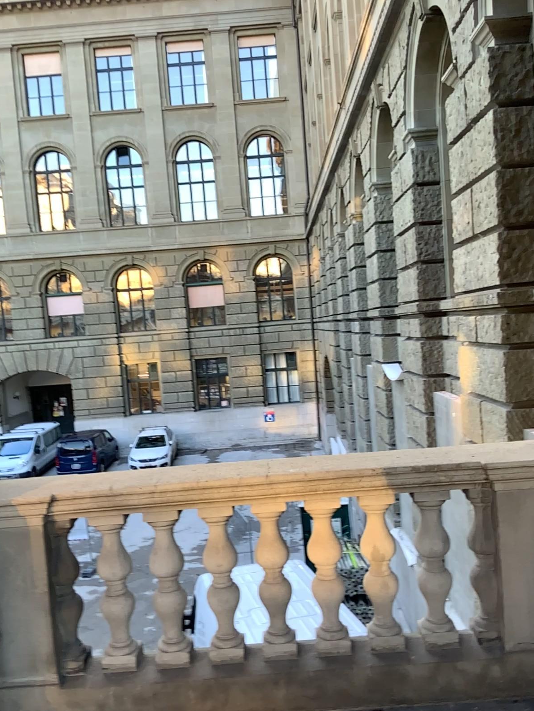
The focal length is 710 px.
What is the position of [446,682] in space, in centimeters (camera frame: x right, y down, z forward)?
(73, 134, 289)

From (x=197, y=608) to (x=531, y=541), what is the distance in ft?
4.60

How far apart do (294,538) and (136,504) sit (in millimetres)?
671

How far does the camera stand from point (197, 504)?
293cm

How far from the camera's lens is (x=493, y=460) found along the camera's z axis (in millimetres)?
2826

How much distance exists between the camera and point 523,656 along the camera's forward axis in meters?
2.89

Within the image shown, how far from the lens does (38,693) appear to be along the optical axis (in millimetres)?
2913

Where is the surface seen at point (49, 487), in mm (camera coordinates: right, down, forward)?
(-901, 548, 2946)

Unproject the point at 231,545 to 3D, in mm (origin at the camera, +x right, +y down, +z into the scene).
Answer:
(-150, 790, 2958)

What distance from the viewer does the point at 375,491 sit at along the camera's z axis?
2923mm

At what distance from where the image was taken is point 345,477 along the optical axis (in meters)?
2.93

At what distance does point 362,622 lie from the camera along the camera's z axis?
9.70ft

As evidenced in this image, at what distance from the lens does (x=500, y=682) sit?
287 cm

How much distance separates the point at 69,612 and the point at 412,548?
147 centimetres

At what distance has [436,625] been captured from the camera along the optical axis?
2.96 meters

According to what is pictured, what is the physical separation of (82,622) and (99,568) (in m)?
0.24
